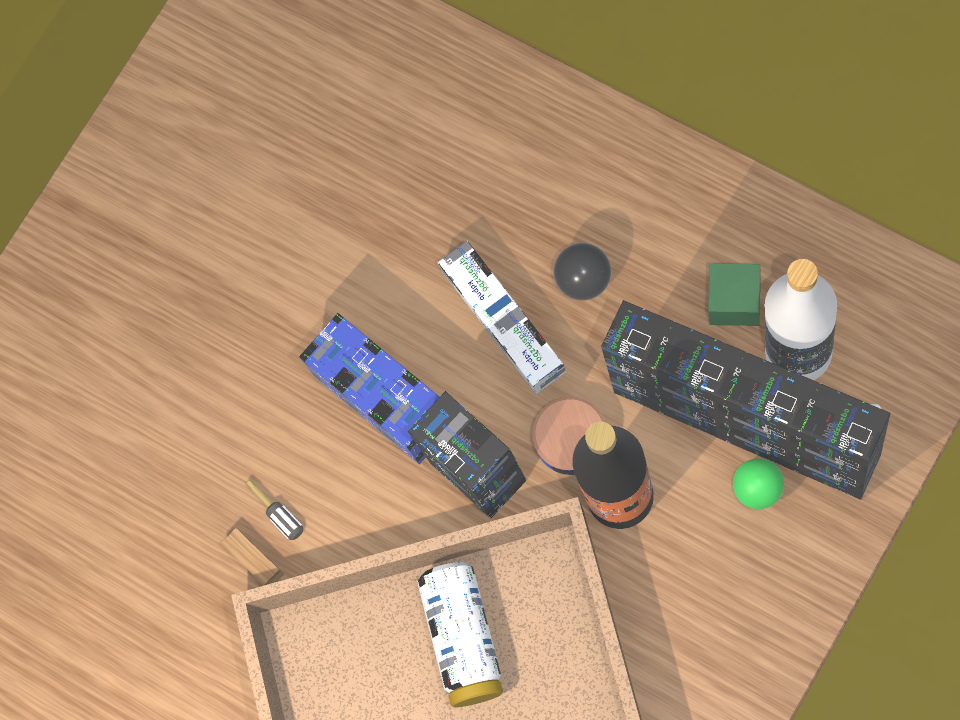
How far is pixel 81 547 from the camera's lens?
2.511 m

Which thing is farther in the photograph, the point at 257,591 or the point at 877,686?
the point at 877,686

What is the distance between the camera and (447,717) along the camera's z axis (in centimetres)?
240.2

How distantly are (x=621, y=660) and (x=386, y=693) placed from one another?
10.98 inches

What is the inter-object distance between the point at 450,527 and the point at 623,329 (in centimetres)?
34.1

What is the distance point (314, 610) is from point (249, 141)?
58.1 centimetres

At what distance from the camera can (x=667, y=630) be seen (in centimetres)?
239.8

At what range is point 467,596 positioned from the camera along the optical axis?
93.55 inches

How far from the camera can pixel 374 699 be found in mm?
2418

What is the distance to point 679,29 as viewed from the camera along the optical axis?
11.443 ft

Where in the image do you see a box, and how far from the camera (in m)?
(369, 382), 2.417 m

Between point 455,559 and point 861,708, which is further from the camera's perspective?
point 861,708

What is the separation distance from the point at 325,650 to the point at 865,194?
1351 mm

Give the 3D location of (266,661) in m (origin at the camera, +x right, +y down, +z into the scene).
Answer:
(-0.239, 0.337, 2.415)

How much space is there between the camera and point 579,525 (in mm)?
2366

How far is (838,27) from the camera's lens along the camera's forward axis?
345.4 cm

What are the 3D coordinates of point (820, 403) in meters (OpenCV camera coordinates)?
(0.352, 0.045, 2.234)

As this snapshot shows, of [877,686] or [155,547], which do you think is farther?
[877,686]
